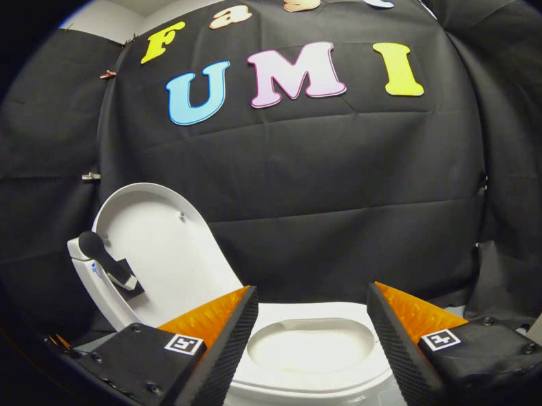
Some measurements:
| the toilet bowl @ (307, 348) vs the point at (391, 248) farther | The point at (391, 248). |
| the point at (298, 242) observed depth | 82 centimeters. |
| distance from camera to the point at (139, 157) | 93 centimeters. |
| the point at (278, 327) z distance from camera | 46 centimeters. |
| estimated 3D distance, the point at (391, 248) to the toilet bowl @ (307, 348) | 54 centimeters. |
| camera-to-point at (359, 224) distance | 76 centimeters. |
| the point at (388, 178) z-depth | 70 centimeters. |
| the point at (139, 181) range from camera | 96 centimeters. |
